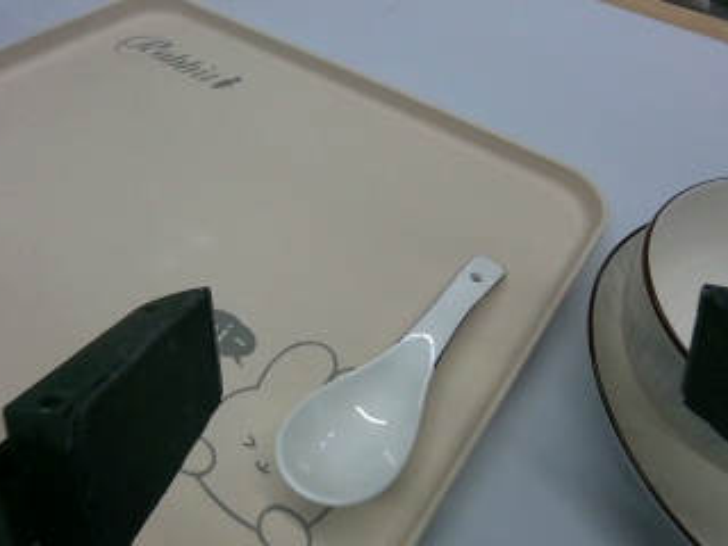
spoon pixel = <369, 419>
